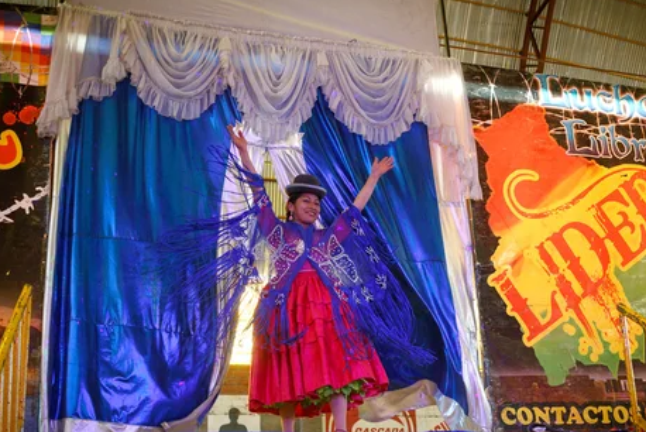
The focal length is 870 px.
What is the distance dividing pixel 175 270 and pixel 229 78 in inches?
53.0

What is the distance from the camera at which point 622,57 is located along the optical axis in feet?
37.9

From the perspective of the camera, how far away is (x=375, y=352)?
16.2 ft

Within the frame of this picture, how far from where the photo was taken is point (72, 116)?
5380mm

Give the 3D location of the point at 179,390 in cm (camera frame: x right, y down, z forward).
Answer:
(-81, 99, 493)

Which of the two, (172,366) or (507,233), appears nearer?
(172,366)

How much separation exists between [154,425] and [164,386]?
23cm

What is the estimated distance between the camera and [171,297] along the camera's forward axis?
5067mm

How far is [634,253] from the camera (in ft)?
20.4

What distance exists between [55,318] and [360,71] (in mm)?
2595

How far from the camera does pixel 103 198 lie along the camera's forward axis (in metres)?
5.22

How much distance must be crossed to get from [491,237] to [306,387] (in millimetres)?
2090

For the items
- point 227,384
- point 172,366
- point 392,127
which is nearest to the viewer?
point 172,366

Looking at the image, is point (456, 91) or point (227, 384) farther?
point (227, 384)

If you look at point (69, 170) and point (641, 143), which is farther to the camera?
point (641, 143)

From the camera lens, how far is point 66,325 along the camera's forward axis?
15.9 ft

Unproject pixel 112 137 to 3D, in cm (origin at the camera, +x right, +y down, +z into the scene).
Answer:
(-129, -48, 538)

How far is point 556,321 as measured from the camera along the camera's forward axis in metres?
5.92

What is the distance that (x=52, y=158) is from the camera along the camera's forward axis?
532 centimetres

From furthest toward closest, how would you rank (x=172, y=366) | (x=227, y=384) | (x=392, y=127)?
(x=227, y=384)
(x=392, y=127)
(x=172, y=366)

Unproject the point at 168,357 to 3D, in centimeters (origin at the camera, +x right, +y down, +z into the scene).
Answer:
(-88, 81, 498)

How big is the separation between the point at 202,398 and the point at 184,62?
7.03 ft

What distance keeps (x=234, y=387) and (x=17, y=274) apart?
6.03m
